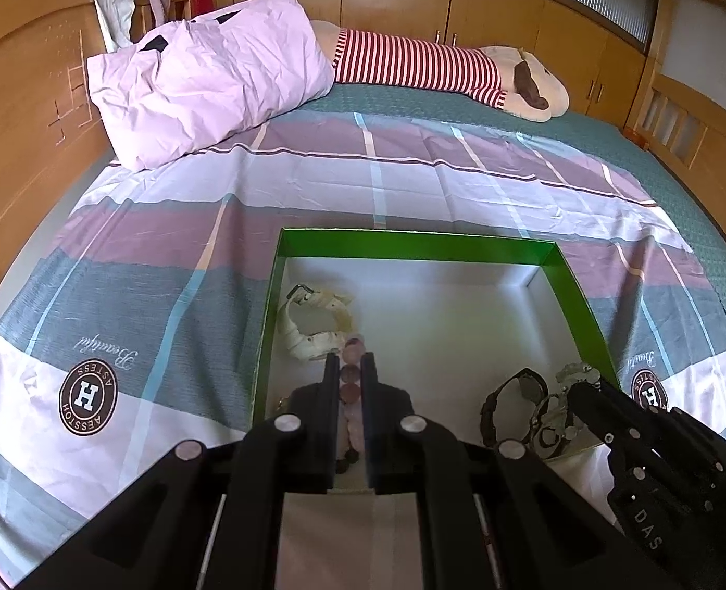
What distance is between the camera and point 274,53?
51.3 centimetres

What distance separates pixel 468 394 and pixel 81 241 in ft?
1.698

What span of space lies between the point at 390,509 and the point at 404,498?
13 millimetres

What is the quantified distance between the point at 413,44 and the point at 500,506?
42.09 inches

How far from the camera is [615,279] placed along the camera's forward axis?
1.209 ft

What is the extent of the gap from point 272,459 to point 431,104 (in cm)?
85.6

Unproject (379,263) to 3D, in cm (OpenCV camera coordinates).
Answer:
(1.5, -2.9, 30.0)

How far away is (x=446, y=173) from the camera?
0.479 m

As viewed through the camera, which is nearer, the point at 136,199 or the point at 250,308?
the point at 250,308

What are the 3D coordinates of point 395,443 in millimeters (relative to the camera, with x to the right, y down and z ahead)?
(9, 38, 76)

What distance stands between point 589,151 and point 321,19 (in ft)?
3.184

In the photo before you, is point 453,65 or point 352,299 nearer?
point 352,299

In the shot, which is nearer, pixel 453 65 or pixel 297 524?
pixel 297 524

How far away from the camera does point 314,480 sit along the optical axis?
66 millimetres

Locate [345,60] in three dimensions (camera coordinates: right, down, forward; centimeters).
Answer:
(-4.2, -65.6, 72.3)

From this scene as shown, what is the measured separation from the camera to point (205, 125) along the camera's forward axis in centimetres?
45.7

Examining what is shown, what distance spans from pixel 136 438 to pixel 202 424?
0.066m

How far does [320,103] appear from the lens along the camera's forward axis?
65.0 centimetres

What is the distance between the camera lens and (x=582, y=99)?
3.237 ft

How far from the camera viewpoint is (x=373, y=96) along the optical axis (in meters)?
0.710

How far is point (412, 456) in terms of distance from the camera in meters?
0.073

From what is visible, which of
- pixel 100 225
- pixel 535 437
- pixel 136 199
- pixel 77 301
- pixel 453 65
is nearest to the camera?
pixel 535 437

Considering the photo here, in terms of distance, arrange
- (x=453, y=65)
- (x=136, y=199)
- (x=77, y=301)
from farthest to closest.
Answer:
(x=453, y=65), (x=136, y=199), (x=77, y=301)
